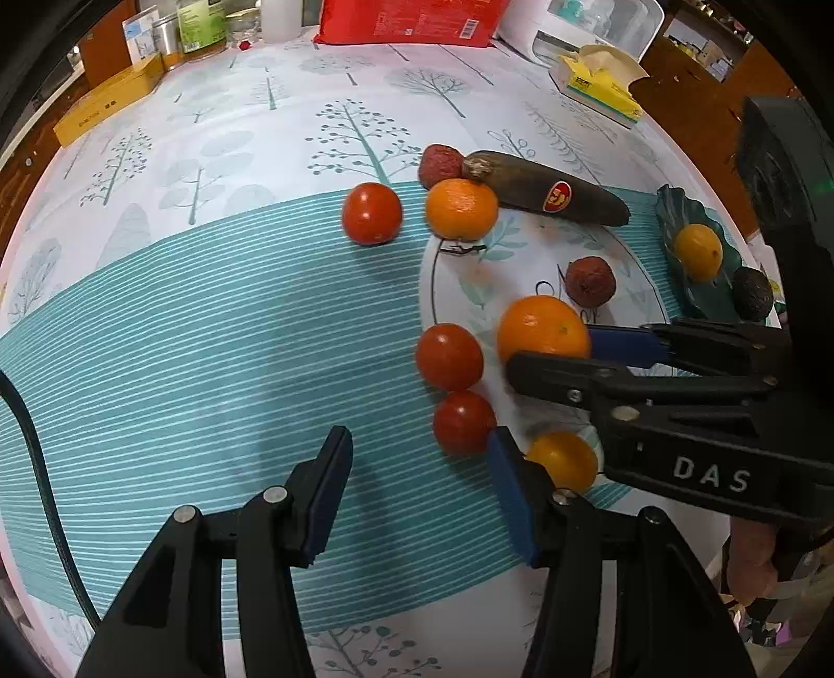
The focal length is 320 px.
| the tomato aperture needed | 2.6 centimetres |
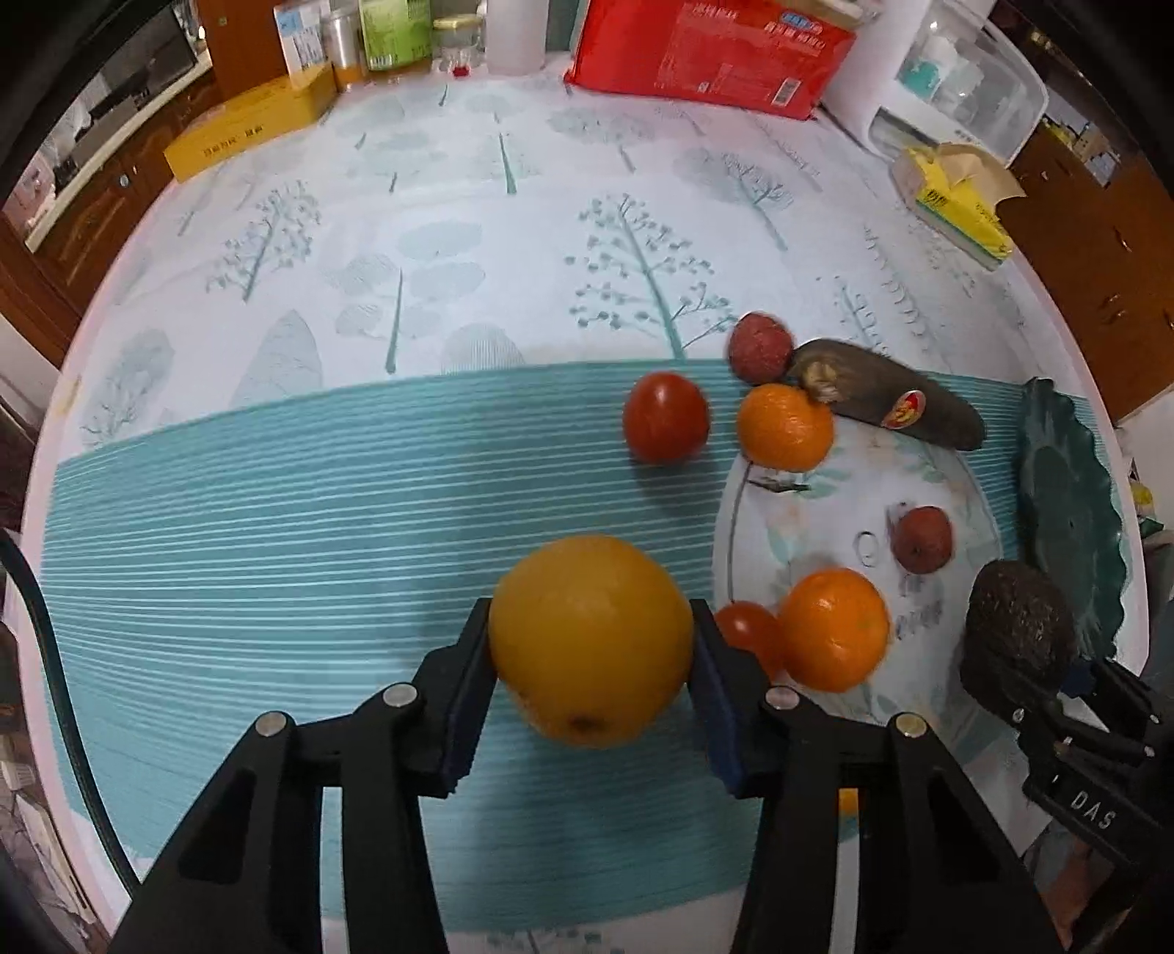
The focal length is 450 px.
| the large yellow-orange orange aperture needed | 4.4 centimetres |
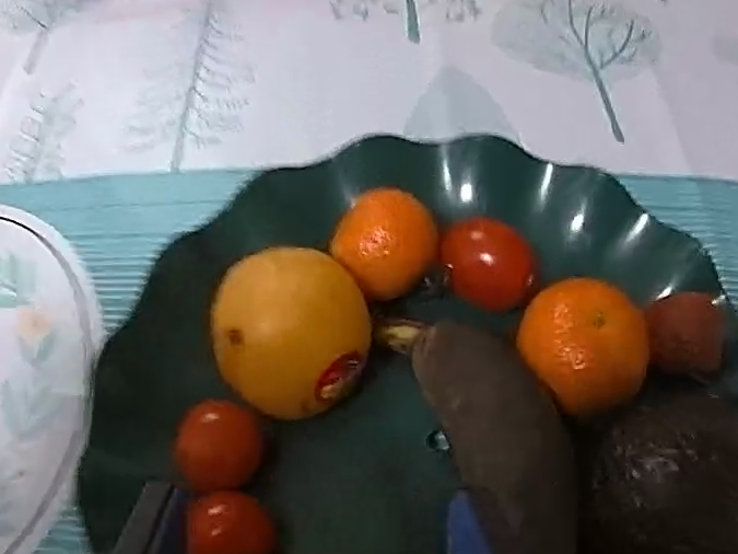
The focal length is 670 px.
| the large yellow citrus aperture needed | 5.1 centimetres |
